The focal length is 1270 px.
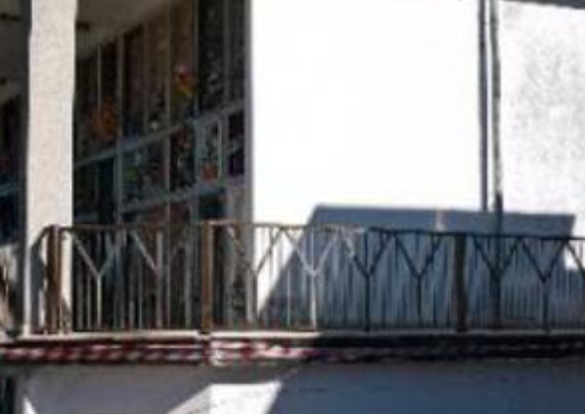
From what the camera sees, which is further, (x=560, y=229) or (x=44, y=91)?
(x=560, y=229)

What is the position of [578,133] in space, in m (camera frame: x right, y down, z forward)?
(3.80, -0.98, 16.90)

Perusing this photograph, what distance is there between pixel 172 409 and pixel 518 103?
6.51 meters

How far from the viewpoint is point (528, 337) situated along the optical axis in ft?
46.3

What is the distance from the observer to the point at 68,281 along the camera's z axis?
42.7 ft

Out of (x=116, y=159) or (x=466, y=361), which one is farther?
(x=116, y=159)

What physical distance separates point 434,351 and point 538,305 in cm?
294

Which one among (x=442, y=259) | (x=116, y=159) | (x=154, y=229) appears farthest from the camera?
(x=116, y=159)

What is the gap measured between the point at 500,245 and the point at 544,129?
1.97 meters

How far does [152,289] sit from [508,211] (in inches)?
187

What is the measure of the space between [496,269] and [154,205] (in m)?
5.27

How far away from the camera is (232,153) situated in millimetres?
15781

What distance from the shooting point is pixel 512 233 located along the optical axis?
16.2 metres

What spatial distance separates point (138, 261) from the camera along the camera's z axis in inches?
534

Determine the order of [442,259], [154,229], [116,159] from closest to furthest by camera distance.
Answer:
[154,229] < [442,259] < [116,159]

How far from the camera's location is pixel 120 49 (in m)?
19.5

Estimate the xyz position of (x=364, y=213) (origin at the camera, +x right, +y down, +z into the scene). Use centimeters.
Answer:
(86, 7, 1522)

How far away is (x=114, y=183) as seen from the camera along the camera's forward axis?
1956 centimetres

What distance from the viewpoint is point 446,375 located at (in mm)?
13849

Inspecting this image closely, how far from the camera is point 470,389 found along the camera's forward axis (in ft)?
45.9

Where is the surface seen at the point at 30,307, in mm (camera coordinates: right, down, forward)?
(-2679, 1021, 13070)

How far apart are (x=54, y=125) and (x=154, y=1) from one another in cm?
494

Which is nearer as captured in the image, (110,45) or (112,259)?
(112,259)
